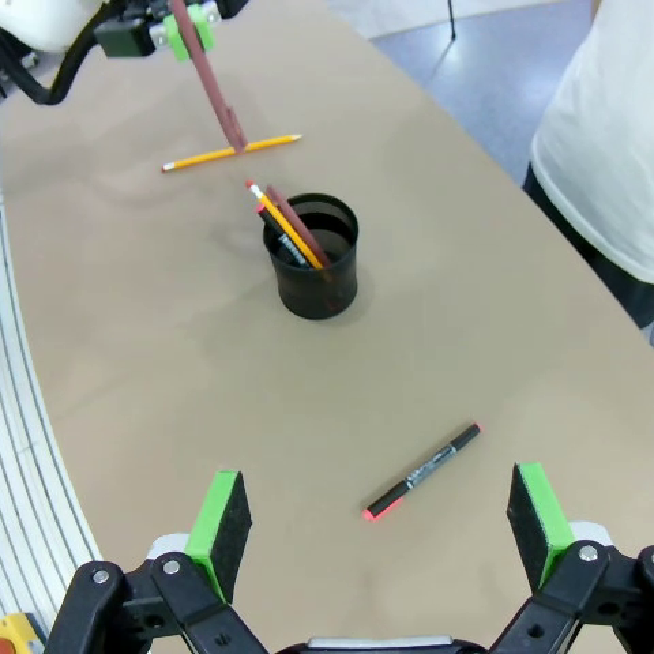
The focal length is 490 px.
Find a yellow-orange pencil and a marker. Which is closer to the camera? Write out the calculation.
Yellow-orange pencil: pixel (214, 156), depth ≈ 57.0 cm
Marker: pixel (393, 496), depth ≈ 42.0 cm
Compare the depths: 42.0 < 57.0
Closer to the camera: marker
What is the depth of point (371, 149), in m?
0.585
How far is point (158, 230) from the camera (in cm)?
52.9
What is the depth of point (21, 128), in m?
0.607
